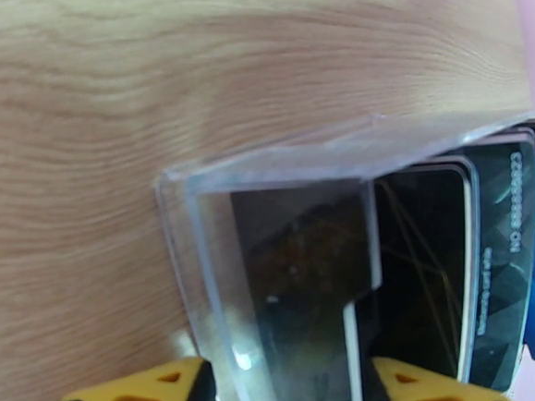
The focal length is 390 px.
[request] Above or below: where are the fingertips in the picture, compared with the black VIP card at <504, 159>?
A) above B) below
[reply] B)
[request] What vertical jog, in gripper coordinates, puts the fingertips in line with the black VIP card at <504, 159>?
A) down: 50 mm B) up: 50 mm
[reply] B)
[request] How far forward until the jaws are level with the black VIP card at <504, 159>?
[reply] 21 mm
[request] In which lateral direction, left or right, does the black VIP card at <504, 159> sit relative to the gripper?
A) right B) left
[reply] A)
